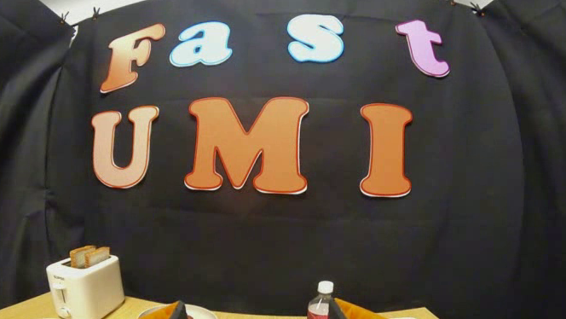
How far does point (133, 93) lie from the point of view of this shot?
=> approx. 779 mm
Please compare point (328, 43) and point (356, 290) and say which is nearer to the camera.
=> point (356, 290)
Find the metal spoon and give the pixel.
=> no metal spoon in this image
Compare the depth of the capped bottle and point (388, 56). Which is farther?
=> point (388, 56)
